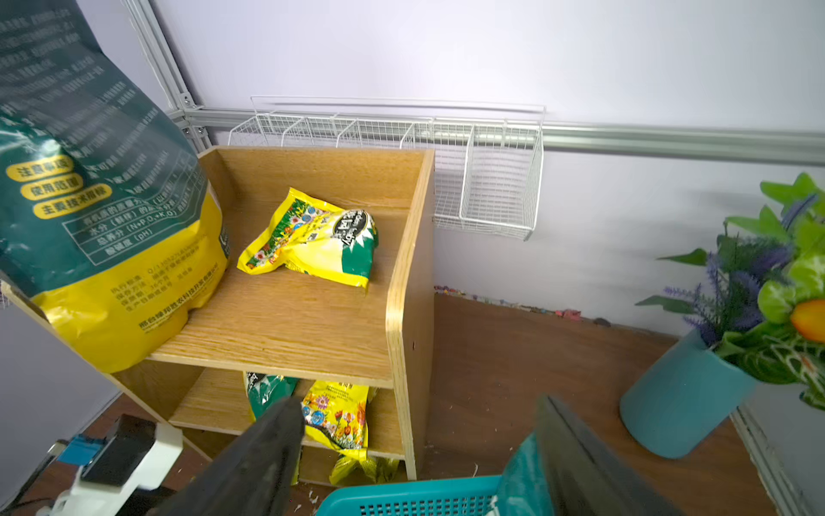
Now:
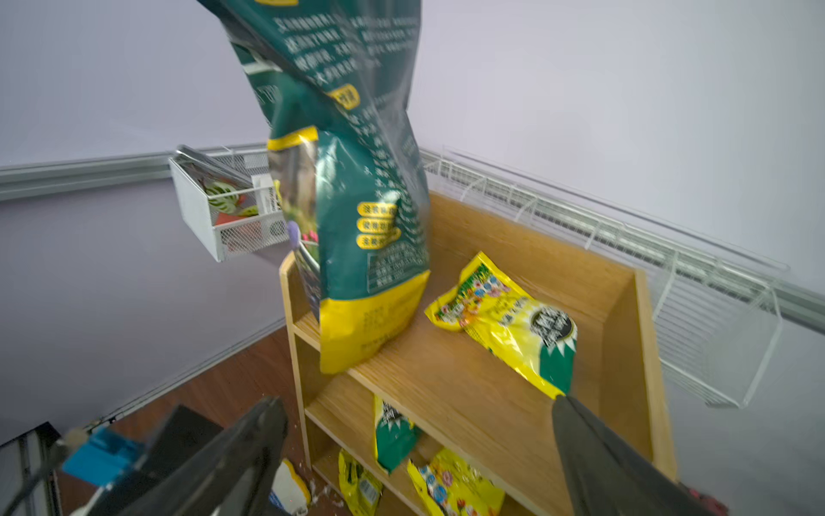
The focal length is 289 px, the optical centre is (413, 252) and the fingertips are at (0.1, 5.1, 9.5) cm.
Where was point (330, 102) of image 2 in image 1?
out of view
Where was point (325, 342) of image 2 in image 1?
[75, 340]
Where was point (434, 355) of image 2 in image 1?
[253, 301]
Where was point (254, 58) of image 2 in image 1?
out of view
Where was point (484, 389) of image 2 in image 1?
[305, 308]
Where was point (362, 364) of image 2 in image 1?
[166, 344]
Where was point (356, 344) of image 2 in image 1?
[130, 326]
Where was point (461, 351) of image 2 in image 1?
[283, 286]
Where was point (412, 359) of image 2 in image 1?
[227, 315]
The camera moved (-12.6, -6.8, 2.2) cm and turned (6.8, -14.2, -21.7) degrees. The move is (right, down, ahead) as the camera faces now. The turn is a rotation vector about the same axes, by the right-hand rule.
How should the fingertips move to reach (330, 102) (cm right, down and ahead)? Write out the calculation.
In image 1: out of view, so can't triangulate
Depth by eye ≈ 15.4 cm
Right of the camera ≈ -4.4 cm
Down from the camera ≈ -7.4 cm
Offset = (right, down, depth) - fingertips = (-4.4, -7.4, 15.4) - (0.1, 5.1, 9.5) = (-4.5, -12.5, 5.9) cm
Between the fingers? no
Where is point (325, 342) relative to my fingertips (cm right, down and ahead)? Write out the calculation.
In image 1: (75, 340)
Lens distortion: small
With the camera's turn undone = (75, 340) rotated by (-6.8, 14.2, 21.7) degrees = (193, 259)
Shift in x = 193 - 325 = -132 px
Pixels from centre = 193 - 413 = -220 px
Depth = (focal length * move right - pixels from centre * move ahead) / shift = (289 * (-12.6) - (-220) * 2.2) / (-132) = (-3641.4 - (-484)) / (-132) = -3157.4 / (-132) = 23.9 cm
Right of the camera ≈ -7.3 cm
Down from the camera ≈ 7.0 cm
Offset = (right, down, depth) - fingertips = (-7.3, 7.0, 23.9) - (0.1, 5.1, 9.5) = (-7.4, 1.9, 14.4) cm
Between the fingers? no
